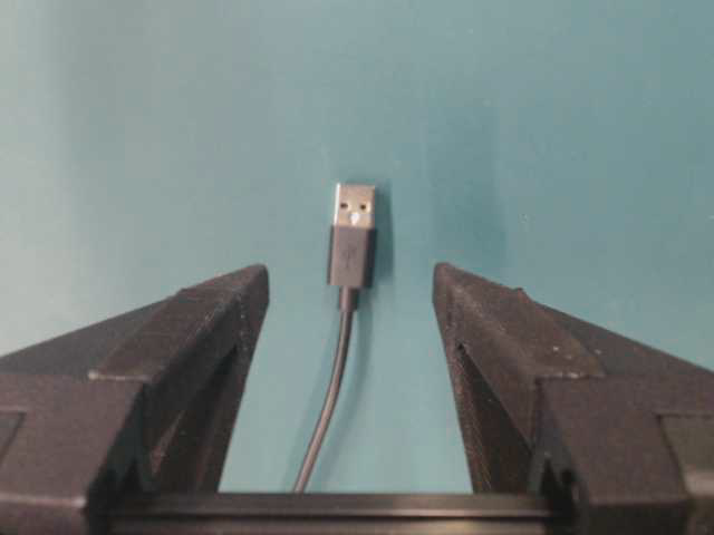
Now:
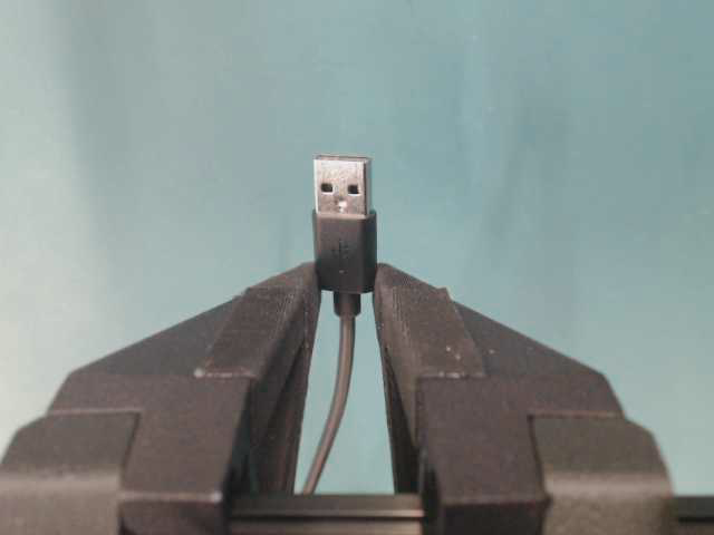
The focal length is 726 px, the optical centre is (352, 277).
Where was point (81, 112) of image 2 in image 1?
[82, 113]
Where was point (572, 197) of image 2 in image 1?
[580, 216]
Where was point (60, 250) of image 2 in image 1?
[50, 253]
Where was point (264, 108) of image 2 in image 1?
[265, 115]
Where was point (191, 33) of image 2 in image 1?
[196, 39]
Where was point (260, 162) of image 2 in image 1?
[258, 169]
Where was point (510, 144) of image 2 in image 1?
[515, 158]
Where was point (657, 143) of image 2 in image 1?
[669, 161]
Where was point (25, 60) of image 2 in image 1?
[30, 61]
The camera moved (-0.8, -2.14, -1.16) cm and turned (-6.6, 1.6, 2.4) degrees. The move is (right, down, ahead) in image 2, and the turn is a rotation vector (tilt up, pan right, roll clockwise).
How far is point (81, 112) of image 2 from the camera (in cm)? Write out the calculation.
Same point in image 1: (82, 113)
Lens distortion: small
Without the rotation = (82, 113) rotated by (6.6, -1.6, -2.4) degrees = (41, 33)
Parallax in y = 33 - 112 = -79 px
Pixels from centre = 33 - 277 = -244 px
Depth = (focal length * move down - pixels from centre * move ahead) / parallax = (726 * (-2.14) - (-244) * (-1.16)) / (-79) = (-1553.64 - 283.04) / (-79) = -1836.68 / (-79) = 23.2 cm
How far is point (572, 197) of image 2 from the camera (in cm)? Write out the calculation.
Same point in image 1: (580, 216)
Lens distortion: small
Without the rotation = (580, 216) rotated by (6.6, -1.6, -2.4) degrees = (557, 122)
Parallax in y = 122 - 197 = -75 px
Pixels from centre = 122 - 277 = -155 px
Depth = (focal length * move down - pixels from centre * move ahead) / parallax = (726 * (-2.14) - (-155) * (-1.16)) / (-75) = (-1553.64 - 179.8) / (-75) = -1733.44 / (-75) = 23.1 cm
